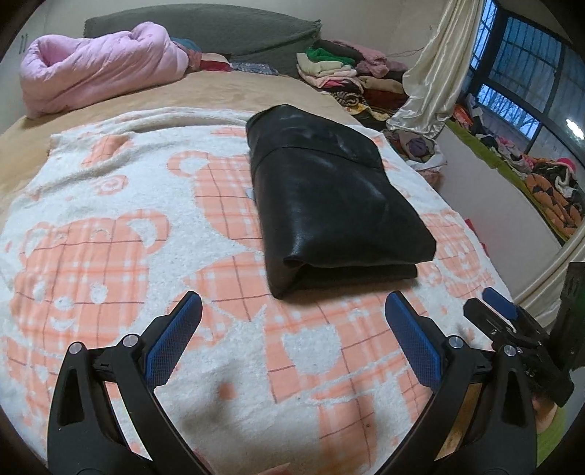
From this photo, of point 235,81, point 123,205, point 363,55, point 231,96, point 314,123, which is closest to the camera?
point 123,205

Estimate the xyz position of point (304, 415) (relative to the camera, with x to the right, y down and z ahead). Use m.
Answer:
(0.010, 0.149, 0.145)

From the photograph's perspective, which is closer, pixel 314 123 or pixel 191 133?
pixel 314 123

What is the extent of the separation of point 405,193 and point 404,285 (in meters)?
0.285

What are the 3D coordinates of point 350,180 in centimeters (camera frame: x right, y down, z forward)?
(6.7, -6.6, 24.8)

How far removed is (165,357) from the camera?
67mm

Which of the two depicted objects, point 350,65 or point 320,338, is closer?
point 320,338

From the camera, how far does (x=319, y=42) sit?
4.084ft

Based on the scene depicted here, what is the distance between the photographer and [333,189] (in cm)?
23.0

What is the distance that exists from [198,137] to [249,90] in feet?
2.109

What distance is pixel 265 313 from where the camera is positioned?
0.205 metres

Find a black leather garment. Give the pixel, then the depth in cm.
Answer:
[329,204], 21.4 cm

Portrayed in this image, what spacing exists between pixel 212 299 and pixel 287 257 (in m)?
0.085

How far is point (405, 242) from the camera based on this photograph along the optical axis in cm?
22.8

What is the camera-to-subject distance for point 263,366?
168 mm

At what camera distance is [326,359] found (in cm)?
18.6

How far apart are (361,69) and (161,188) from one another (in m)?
1.776

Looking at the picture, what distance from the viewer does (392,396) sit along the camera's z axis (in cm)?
17.0
